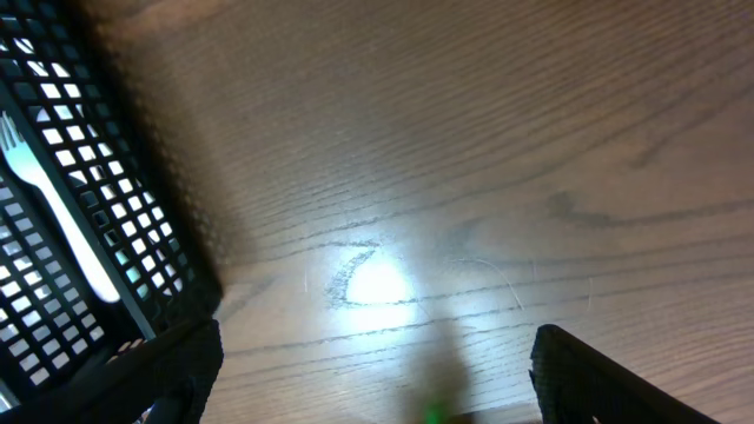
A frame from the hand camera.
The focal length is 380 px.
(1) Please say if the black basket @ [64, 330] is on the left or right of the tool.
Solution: Left.
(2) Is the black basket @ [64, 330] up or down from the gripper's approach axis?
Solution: Down.
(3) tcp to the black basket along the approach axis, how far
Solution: Around 14.3 cm.
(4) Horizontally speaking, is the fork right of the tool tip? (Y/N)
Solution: N.
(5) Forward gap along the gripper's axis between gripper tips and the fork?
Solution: Around 18.5 cm.
